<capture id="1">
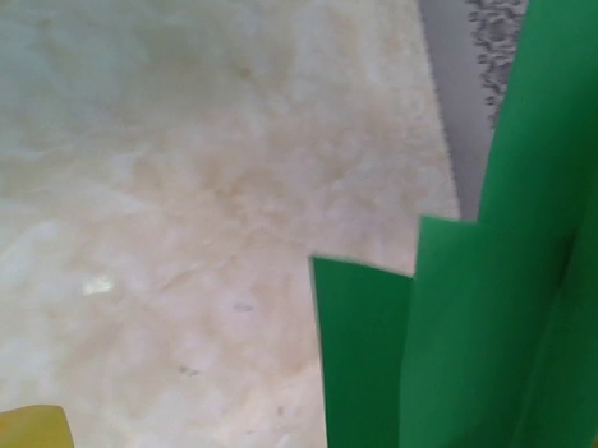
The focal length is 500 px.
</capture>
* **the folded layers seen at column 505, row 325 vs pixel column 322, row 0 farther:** pixel column 322, row 0
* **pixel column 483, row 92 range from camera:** 66.4 centimeters
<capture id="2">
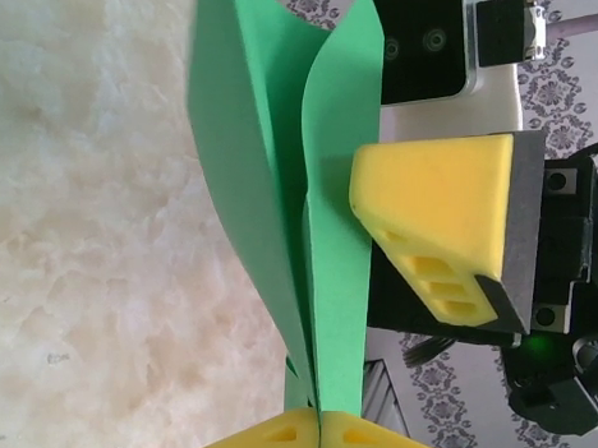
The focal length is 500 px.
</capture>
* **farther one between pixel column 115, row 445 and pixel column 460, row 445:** pixel column 460, row 445
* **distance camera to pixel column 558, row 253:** 14.4 centimeters
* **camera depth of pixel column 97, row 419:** 29.5 centimeters
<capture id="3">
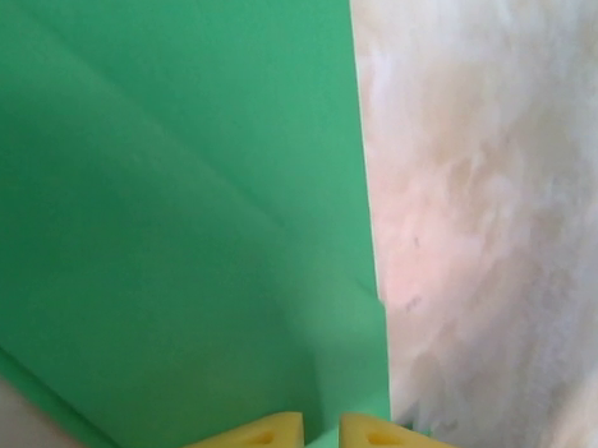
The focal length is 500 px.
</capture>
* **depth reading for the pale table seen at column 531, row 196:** 13.9 centimeters
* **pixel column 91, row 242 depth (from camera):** 6.5 centimeters
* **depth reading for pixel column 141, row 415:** 7.2 centimeters
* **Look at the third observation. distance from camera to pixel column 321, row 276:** 9.0 centimeters
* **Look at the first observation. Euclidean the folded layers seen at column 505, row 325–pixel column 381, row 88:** 43.5 centimeters
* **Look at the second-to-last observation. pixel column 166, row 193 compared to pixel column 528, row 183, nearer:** pixel column 528, row 183
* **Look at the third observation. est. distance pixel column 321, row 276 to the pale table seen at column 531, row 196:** 8.0 centimeters
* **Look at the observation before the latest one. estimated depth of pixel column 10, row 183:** 29.2 centimeters
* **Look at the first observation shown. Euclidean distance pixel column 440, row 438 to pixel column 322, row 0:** 40.8 centimeters
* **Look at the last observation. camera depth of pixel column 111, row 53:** 6.3 centimeters
